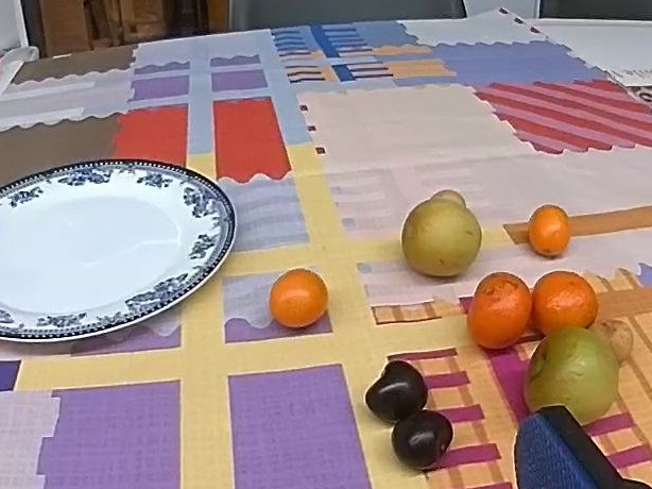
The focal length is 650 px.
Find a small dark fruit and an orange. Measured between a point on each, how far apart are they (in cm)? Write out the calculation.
Small dark fruit: at (398, 392), depth ~ 29.5 cm
Orange: at (498, 316), depth ~ 32.1 cm
Difference across the image ~ 6.7 cm
Depth difference = 32.1 - 29.5 = 2.6 cm
Straight-line distance = sqrt(difference across the image**2 + depth difference**2) = sqrt(6.7**2 + 2.6**2) = 7.2 cm
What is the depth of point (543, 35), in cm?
82.3
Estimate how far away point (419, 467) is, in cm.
27.4
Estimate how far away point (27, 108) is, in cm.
70.8
